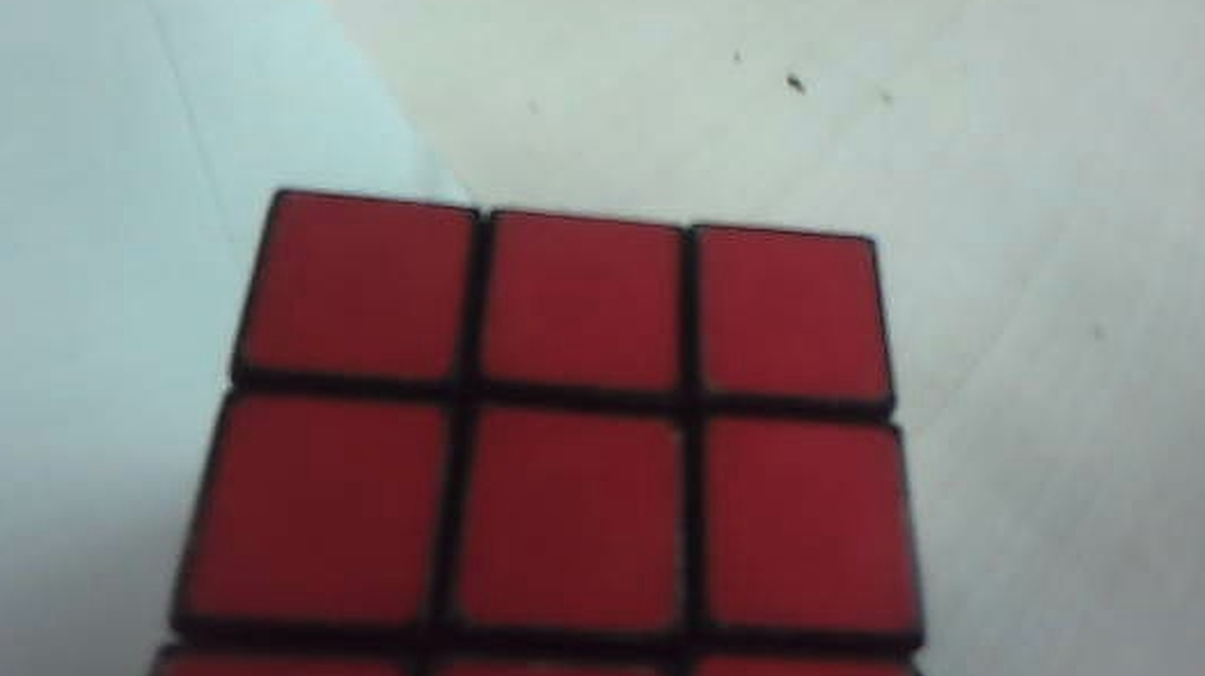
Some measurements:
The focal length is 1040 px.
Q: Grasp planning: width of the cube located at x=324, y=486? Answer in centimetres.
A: 1.7cm.
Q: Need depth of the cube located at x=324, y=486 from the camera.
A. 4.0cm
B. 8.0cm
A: B.
